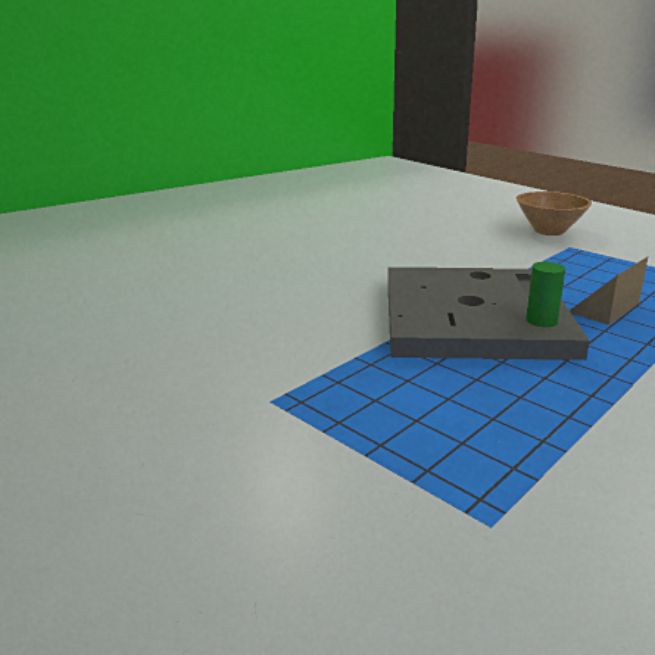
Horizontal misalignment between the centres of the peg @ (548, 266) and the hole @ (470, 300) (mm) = 79 mm
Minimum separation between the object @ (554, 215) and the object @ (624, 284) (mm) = 194 mm
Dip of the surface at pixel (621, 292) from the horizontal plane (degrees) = 89 degrees
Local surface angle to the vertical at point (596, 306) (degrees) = 0 degrees
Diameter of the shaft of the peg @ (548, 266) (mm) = 31 mm
